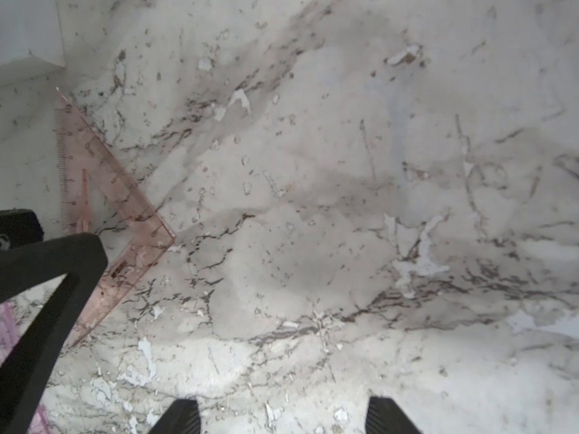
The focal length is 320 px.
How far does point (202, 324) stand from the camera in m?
0.140

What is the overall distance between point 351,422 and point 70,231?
15.5cm

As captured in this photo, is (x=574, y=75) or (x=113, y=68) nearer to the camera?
(x=574, y=75)

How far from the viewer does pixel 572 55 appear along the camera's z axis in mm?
104

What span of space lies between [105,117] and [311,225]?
10.4 cm

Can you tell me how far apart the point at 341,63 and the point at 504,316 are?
3.96 inches

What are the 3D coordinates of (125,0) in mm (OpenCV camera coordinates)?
(-69, -84, 136)

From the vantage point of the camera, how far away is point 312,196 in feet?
0.409

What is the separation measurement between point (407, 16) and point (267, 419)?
0.511 ft

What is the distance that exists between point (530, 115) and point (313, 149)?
0.229ft

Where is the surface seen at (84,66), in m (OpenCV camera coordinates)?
(-0.093, -0.063, 0.143)

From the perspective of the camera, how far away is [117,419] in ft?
0.511

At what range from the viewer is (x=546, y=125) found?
0.107 meters

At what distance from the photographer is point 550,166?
0.351 feet

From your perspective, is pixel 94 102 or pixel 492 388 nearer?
pixel 492 388

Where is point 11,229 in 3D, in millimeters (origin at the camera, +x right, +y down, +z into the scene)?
(-106, 5, 116)

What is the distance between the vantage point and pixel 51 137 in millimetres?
151

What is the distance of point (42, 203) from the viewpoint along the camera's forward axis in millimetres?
156

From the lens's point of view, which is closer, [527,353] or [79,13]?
[527,353]

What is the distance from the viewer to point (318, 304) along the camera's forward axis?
12.7cm

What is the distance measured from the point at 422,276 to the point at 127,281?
129 mm
